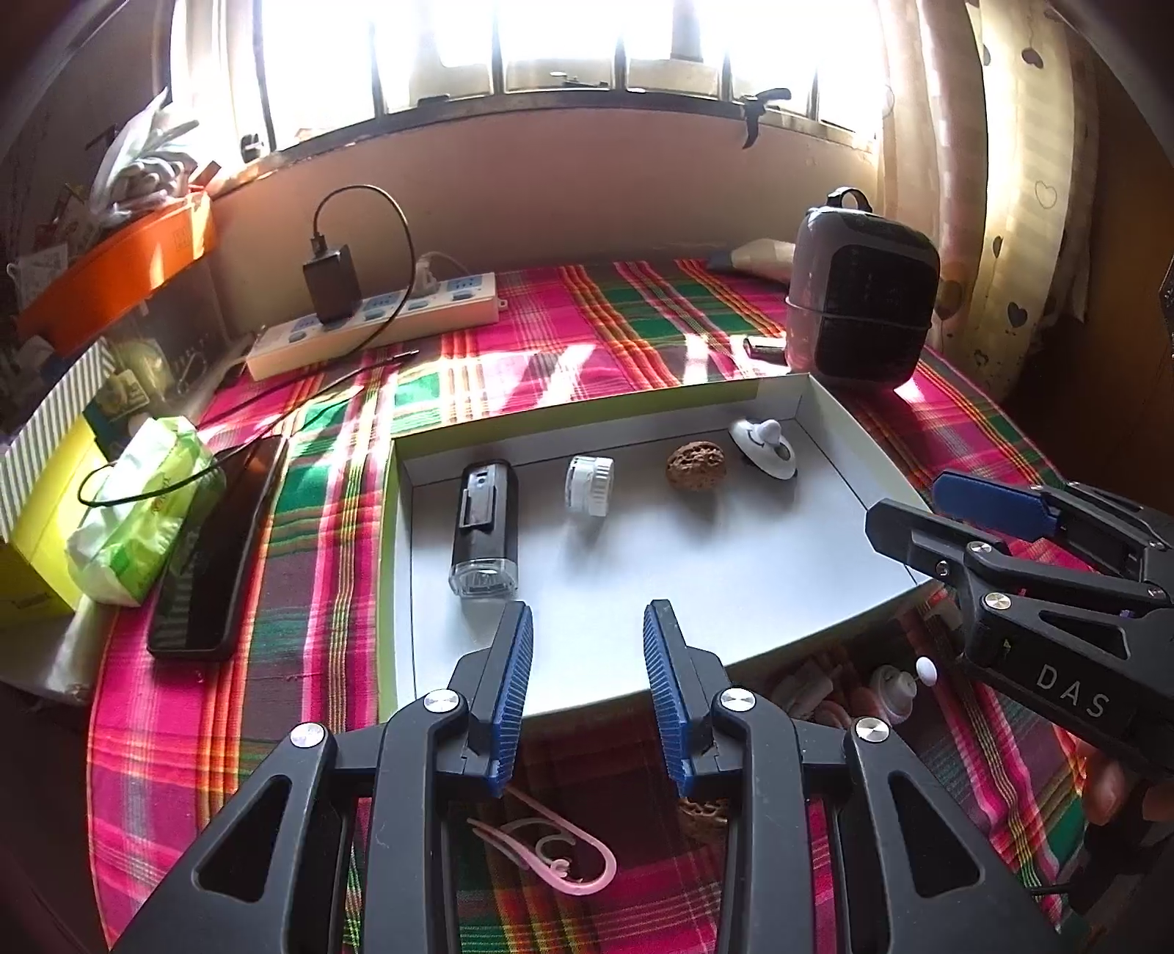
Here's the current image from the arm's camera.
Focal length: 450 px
Is the sign of range_to(the power strip) minus range_to(the walnut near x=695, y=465) positive or negative? positive
If I stand where the camera is, which way do I move my hand to go from the power strip to the walnut, right or left? right
If a person has spotted the power strip, is looking leftward in the picture the right advice for finding the walnut? no
If one sentence says the shallow white box near x=768, y=568 is not left of centre and another says the shallow white box near x=768, y=568 is not right of centre, which sentence is correct, the second or the first? the first
Viewed upside down, would the power strip look higher in the photo than the pink clip? no
Which way should the gripper drift, right or left, to steer clear of the shallow white box near x=768, y=568? left
